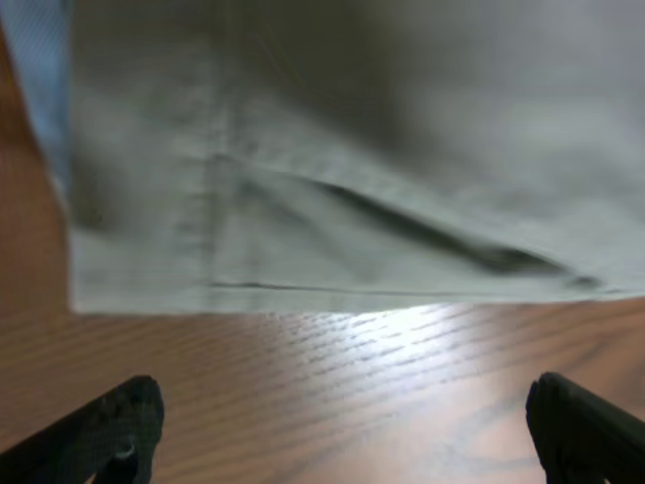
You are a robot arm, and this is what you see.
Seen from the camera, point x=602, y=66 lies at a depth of 13.4 centimeters.
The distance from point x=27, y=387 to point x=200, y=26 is 14.0 centimeters.
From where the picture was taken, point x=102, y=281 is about 14.8 centimeters away.
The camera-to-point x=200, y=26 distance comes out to 11.9 centimeters.
